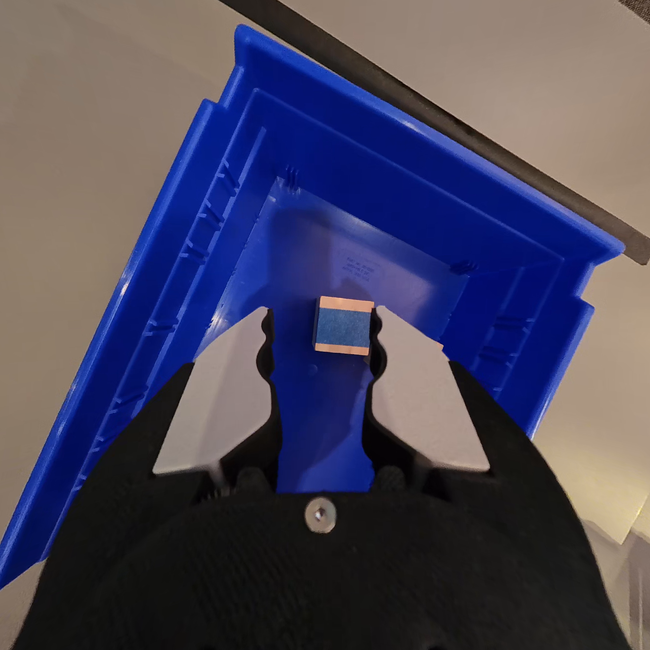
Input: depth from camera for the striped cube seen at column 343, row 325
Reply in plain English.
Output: That's 19.1 cm.
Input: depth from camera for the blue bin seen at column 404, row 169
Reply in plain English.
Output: That's 15.1 cm.
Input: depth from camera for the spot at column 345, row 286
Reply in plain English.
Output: That's 22.8 cm.
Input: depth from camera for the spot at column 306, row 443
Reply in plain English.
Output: That's 23.5 cm.
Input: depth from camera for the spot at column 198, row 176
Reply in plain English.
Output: That's 13.0 cm.
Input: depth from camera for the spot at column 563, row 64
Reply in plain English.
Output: That's 23.4 cm.
